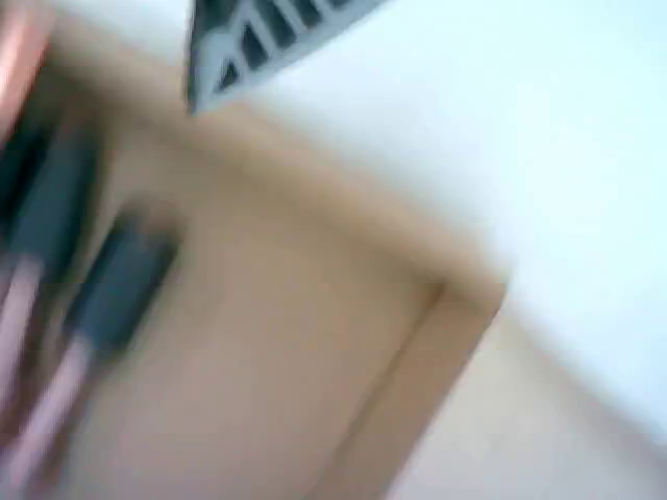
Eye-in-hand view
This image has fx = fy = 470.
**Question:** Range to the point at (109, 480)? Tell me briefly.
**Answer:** Depth: 9 in.

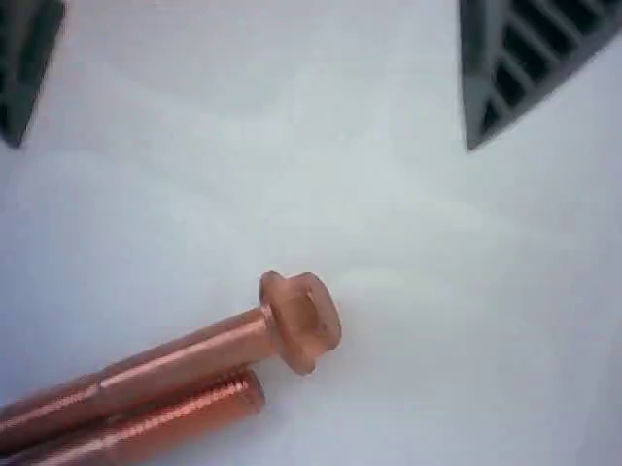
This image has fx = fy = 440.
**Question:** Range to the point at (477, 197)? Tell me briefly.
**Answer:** Depth: 8 in.

